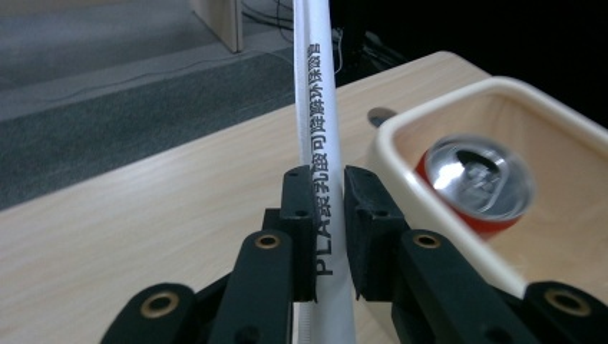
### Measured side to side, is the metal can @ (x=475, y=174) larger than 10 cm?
No

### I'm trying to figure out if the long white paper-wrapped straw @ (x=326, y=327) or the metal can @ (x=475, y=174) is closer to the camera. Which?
The long white paper-wrapped straw is closest.

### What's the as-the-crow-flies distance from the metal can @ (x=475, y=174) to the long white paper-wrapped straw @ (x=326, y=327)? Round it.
My estimate is 12 cm.

